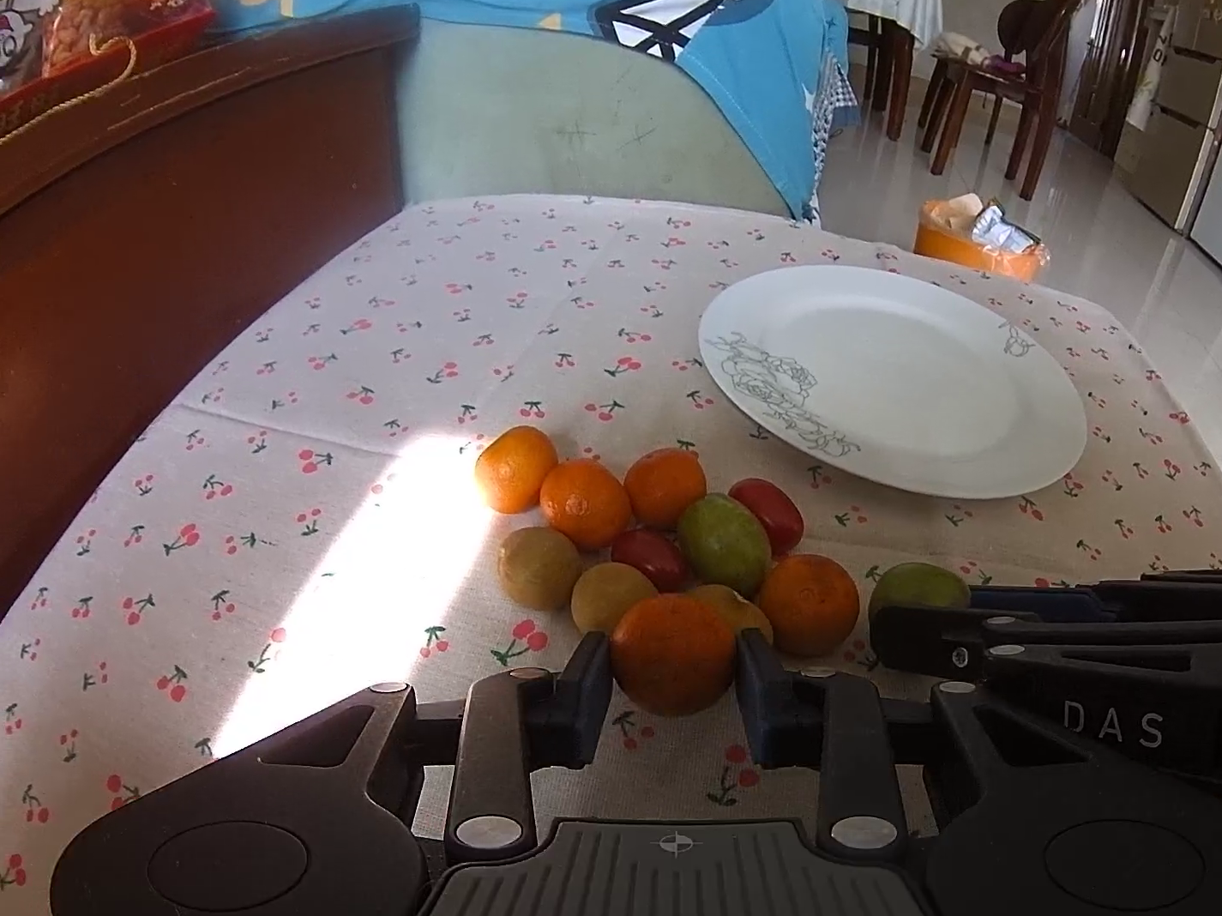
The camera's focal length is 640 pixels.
If the robot picked up the round orange fruit at pixel (584, 499), which horizontal direction would it need to carry it to reach the white plate at pixel (893, 379)? Answer in JSON.
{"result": "right"}
in terms of distance from the camera, is the white plate at pixel (893, 379) farther or closer than the round orange fruit at pixel (584, 499)? Answer in JSON.
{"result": "farther"}
Is the round orange fruit at pixel (584, 499) less than 0.05 m wide? Answer in JSON.
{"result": true}
